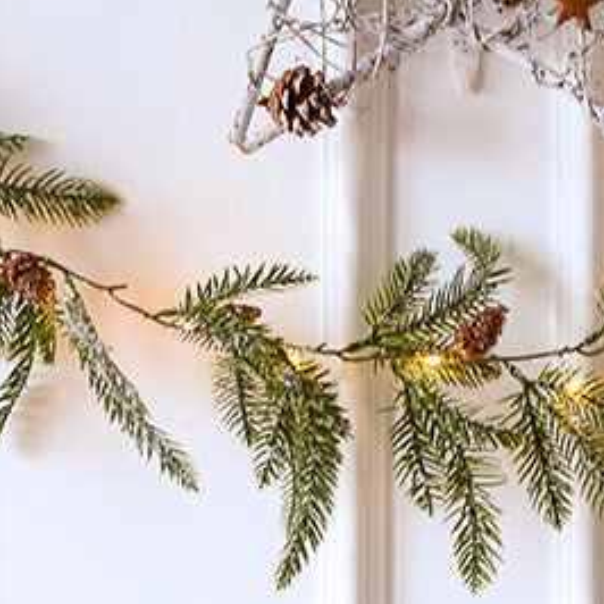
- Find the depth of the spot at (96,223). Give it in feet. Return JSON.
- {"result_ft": 4}
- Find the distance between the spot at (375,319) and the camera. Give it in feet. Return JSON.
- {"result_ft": 4}
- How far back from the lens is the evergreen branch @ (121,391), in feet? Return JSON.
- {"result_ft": 4}
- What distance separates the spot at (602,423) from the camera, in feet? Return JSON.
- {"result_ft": 4}
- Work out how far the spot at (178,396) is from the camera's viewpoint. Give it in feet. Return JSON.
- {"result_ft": 4}
